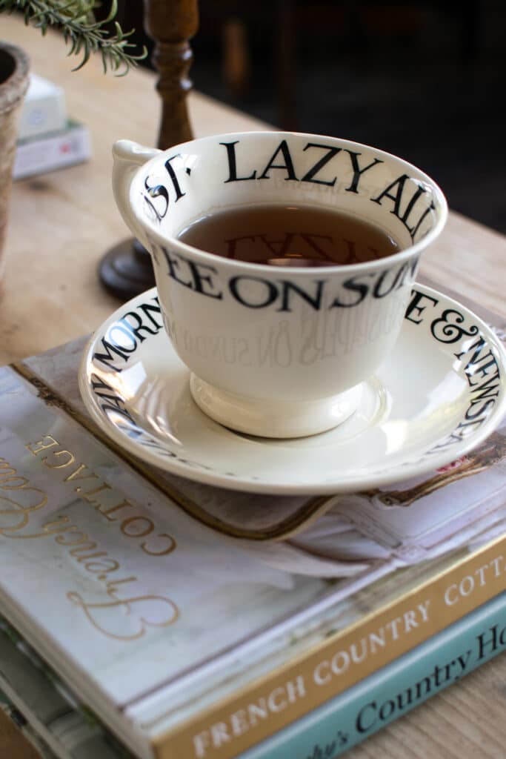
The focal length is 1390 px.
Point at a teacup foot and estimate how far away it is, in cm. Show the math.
Location: (273, 411)
Endpoints: (195, 402), (349, 416)
Apparent span = √((349 - 195)² + (416 - 402)²) = 155 px
True span ≈ 5.4 cm
Distance from the camera = focal length × true span / apparent span = 1390 × 5.4 / 155 = 48.4 cm
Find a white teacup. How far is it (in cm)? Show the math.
Location: (277, 310)
Endpoints: (215, 136), (343, 419)
Apparent span = √((343 - 215)² + (419 - 136)²) = 311 px
True span ≈ 10.5 cm
Distance from the camera = focal length × true span / apparent span = 1390 × 10.5 / 311 = 46.9 cm
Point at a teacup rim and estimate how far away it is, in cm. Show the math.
Location: (298, 270)
Endpoints: (134, 207), (446, 218)
Apparent span = √((446 - 134)² + (218 - 207)²) = 312 px
True span ≈ 10.0 cm
Distance from the camera = focal length × true span / apparent span = 1390 × 10.0 / 312 = 44.6 cm
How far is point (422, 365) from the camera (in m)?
0.517
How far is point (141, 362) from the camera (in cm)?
51.7
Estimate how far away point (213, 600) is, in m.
0.433
